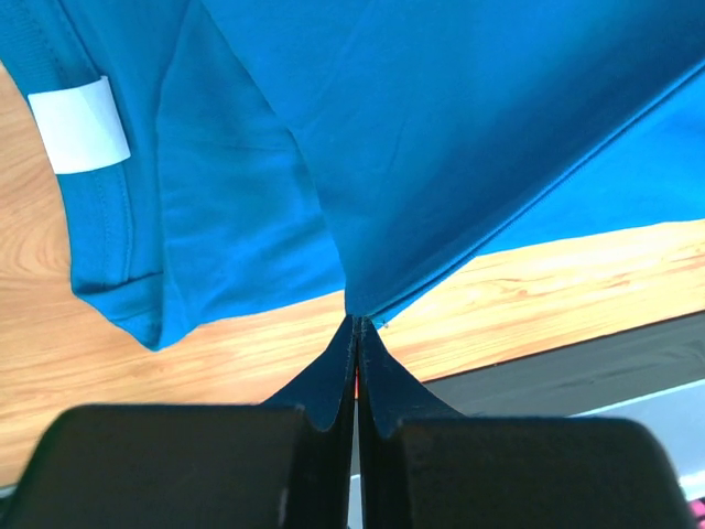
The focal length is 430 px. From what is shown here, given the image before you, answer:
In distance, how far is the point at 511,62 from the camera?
0.450 ft

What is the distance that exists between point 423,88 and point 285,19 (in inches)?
1.86

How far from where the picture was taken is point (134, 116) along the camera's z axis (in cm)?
13.4

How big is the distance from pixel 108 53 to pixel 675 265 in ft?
1.04

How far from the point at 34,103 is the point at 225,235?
0.07 metres

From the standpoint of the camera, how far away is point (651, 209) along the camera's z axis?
0.21 m

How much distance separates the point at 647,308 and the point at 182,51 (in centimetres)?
32.4

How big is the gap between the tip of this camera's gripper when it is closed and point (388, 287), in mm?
19

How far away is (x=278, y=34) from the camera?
12.6 cm

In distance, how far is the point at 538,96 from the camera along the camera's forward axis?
0.467ft

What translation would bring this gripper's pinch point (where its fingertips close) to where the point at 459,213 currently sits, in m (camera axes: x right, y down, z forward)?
(0.037, -0.040, 0.004)

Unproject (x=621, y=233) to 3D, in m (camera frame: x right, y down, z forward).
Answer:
(0.146, -0.019, 0.238)

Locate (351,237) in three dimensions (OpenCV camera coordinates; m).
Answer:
(-0.003, -0.011, 0.163)

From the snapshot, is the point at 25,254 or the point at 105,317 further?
the point at 105,317

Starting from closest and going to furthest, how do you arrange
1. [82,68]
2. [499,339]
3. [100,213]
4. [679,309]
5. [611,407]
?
1. [82,68]
2. [100,213]
3. [499,339]
4. [679,309]
5. [611,407]

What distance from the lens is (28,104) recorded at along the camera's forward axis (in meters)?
0.13

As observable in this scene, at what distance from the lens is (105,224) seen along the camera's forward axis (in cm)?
16.0

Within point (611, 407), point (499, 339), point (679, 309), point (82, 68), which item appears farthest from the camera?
point (611, 407)

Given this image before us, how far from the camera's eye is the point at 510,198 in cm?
14.8

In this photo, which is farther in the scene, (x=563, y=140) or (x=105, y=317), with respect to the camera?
(x=105, y=317)

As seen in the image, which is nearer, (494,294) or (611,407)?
(494,294)

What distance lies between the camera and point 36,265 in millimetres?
170

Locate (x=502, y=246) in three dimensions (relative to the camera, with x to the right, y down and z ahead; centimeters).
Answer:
(7.1, -1.1, 21.4)

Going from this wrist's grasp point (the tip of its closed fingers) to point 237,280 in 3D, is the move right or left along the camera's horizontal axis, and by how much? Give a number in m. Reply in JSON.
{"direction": "left", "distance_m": 0.052}

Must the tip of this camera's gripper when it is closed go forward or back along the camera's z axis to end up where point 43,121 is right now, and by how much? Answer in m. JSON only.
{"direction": "back", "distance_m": 0.032}

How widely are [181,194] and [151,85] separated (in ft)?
0.12

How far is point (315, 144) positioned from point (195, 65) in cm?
4.4
